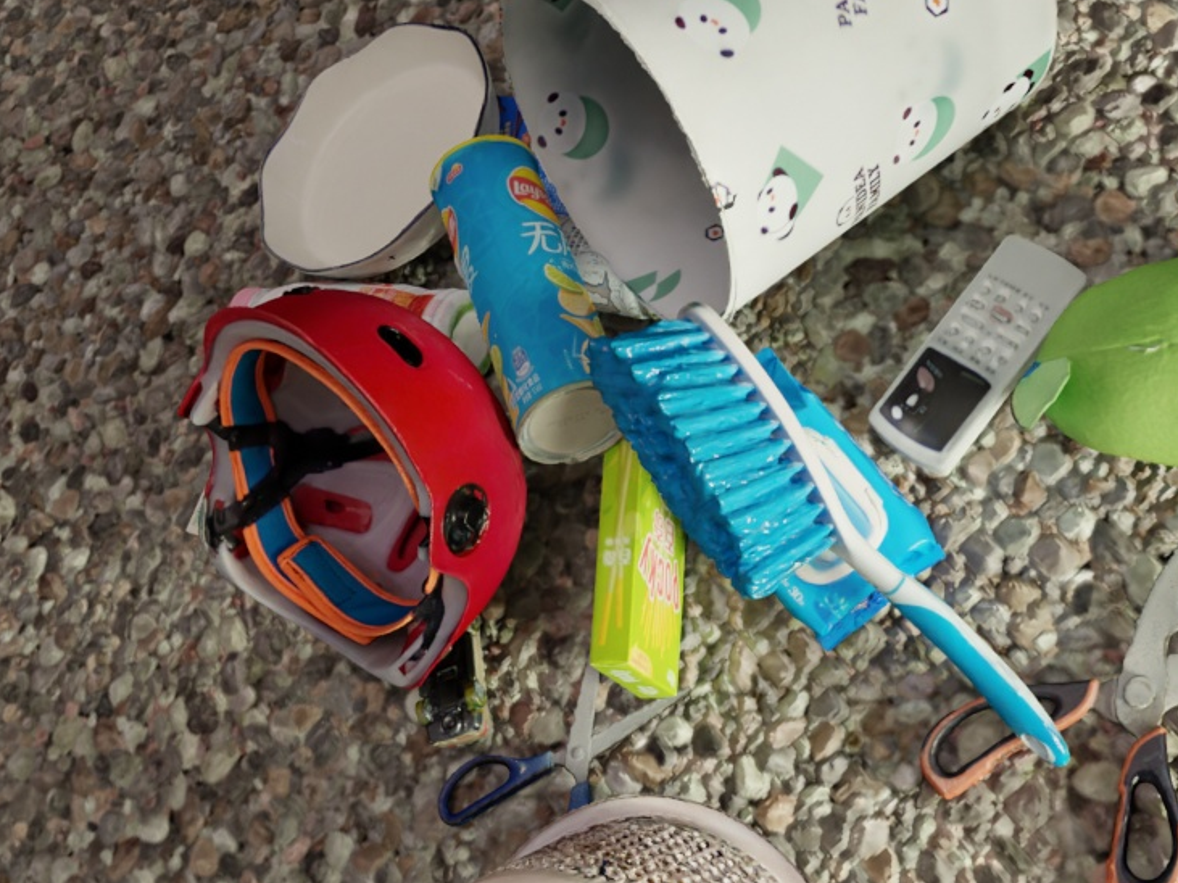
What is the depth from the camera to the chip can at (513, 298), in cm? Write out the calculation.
Edge pixels: (476, 137), (587, 459)
True size across the line of sight ≈ 20.4 cm
Size in the image = sqrt((587 - 476)^2 + (459 - 137)^2) = 341 px
Focal length ≈ 1480 px
Depth = focal length * true size / size in the image = 1480 * 20.4 / 341 = 88.5 cm
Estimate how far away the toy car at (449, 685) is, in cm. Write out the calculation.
Edge pixels: (471, 625), (482, 739)
True size across the line of sight ≈ 7.0 cm
Size in the image = sqrt((482 - 471)^2 + (739 - 625)^2) = 115 px
Depth = focal length * true size / size in the image = 1480 * 7.0 / 115 = 90.1 cm
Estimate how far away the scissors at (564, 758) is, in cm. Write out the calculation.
Edge pixels: (438, 814), (683, 695)
True size across the line of sight ≈ 16.1 cm
Size in the image = sqrt((683 - 438)^2 + (814 - 695)^2) = 272 px
Depth = focal length * true size / size in the image = 1480 * 16.1 / 272 = 87.6 cm
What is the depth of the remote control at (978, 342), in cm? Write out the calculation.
Edge pixels: (1052, 251), (900, 453)
True size across the line of sight ≈ 14.9 cm
Size in the image = sqrt((1052 - 900)^2 + (453 - 251)^2) = 253 px
Depth = focal length * true size / size in the image = 1480 * 14.9 / 253 = 87.2 cm
